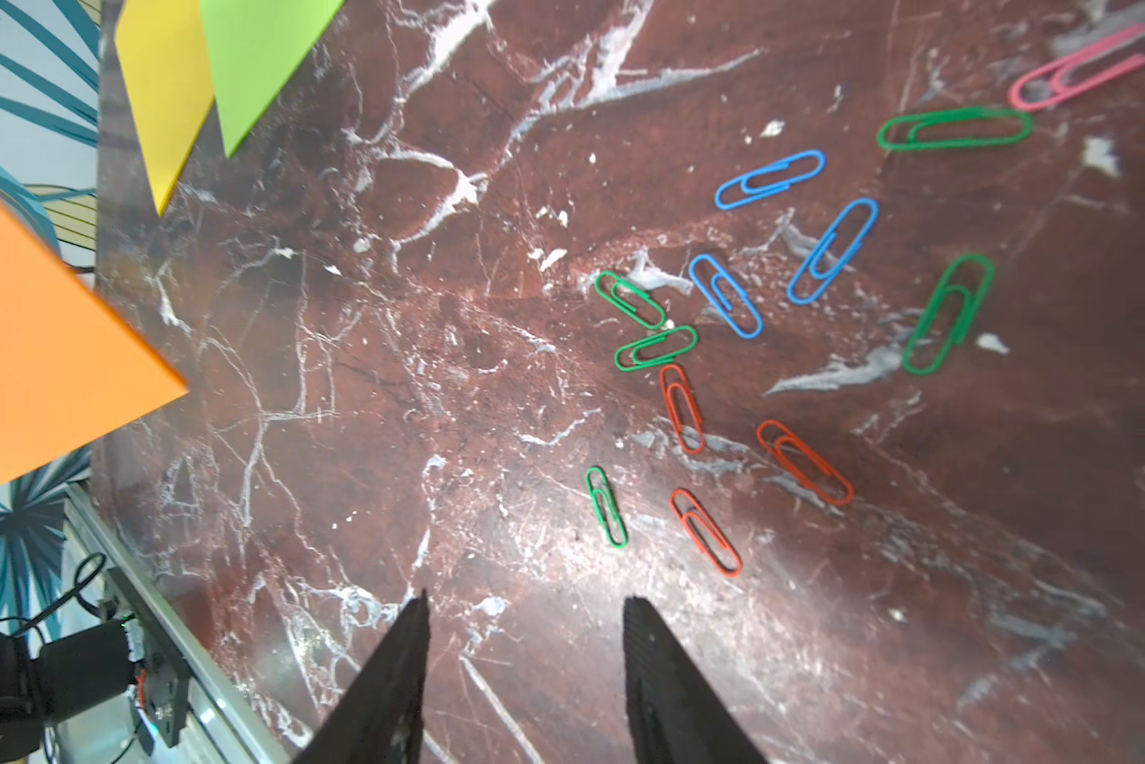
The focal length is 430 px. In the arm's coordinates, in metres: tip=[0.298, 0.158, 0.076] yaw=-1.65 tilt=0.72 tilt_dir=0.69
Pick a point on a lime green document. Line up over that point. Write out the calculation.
Lime green document: at (261, 35)
Going straight down, the gripper lands at: (626, 534)
Gap right in the picture ≈ -0.243 m
Gap up in the picture ≈ 0.264 m
Picture right, in the arm's axes = (cos(yaw), sin(yaw)) = (cos(-1.65), sin(-1.65)) = (-0.079, -0.997)
Picture up, in the arm's axes = (-sin(yaw), cos(yaw)) = (0.997, -0.079)
Move = gap right × picture right + gap up × picture up = -0.243 × (-0.079, -0.997) + 0.264 × (0.997, -0.079) = (0.282, 0.221) m
New position = tip + move = (0.298, 0.158) + (0.282, 0.221) = (0.580, 0.379) m
Distance to move = √(0.282² + 0.221²) = 0.358 m
Already lined up (within 0.02 m)? 0.358 ≥ 0.02, so no
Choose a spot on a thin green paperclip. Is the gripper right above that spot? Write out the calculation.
Thin green paperclip: at (948, 288)
Going straight down, the gripper lands at: (626, 534)
Gap right in the picture ≈ 0.084 m
Gap up in the picture ≈ 0.072 m
Picture right, in the arm's axes = (cos(yaw), sin(yaw)) = (cos(-1.65), sin(-1.65)) = (-0.079, -0.997)
Picture up, in the arm's axes = (-sin(yaw), cos(yaw)) = (0.997, -0.079)
Move = gap right × picture right + gap up × picture up = 0.084 × (-0.079, -0.997) + 0.072 × (0.997, -0.079) = (0.065, -0.089) m
New position = tip + move = (0.298, 0.158) + (0.065, -0.089) = (0.363, 0.069) m
Distance to move = √(0.065² + (-0.089)²) = 0.110 m
Lined up (within 0.02 m)? 0.110 ≥ 0.02, so no
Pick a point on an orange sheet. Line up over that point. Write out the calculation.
Orange sheet: at (40, 372)
Going straight down, the gripper lands at: (626, 534)
Gap right in the picture ≈ -0.179 m
Gap up in the picture ≈ 0.052 m
Picture right, in the arm's axes = (cos(yaw), sin(yaw)) = (cos(-1.65), sin(-1.65)) = (-0.079, -0.997)
Picture up, in the arm's axes = (-sin(yaw), cos(yaw)) = (0.997, -0.079)
Move = gap right × picture right + gap up × picture up = -0.179 × (-0.079, -0.997) + 0.052 × (0.997, -0.079) = (0.066, 0.174) m
New position = tip + move = (0.298, 0.158) + (0.066, 0.174) = (0.364, 0.332) m
Distance to move = √(0.066² + 0.174²) = 0.186 m
Already lined up (within 0.02 m)? 0.186 ≥ 0.02, so no
